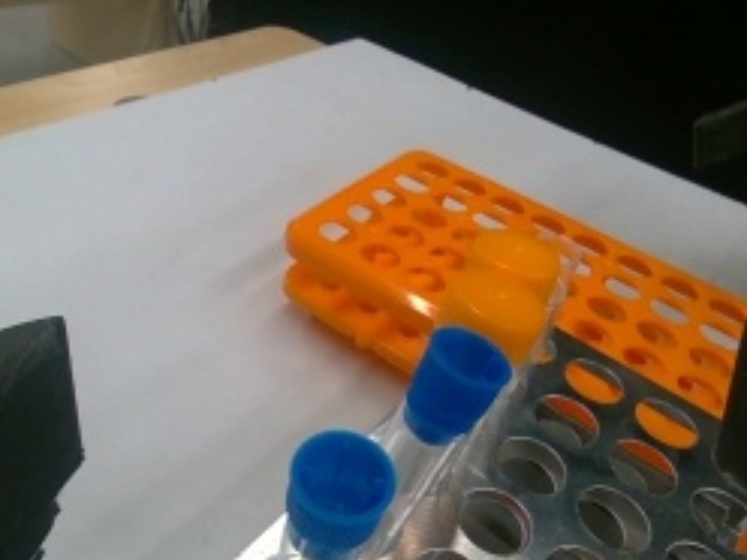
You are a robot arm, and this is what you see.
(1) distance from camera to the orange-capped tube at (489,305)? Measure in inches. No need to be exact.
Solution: 5 in.
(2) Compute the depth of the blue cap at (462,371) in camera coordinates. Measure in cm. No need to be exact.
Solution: 12 cm.
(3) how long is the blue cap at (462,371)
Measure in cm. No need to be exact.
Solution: 2 cm.
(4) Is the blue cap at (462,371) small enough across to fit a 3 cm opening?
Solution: Yep.
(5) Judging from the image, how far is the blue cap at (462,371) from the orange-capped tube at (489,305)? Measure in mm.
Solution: 17 mm.
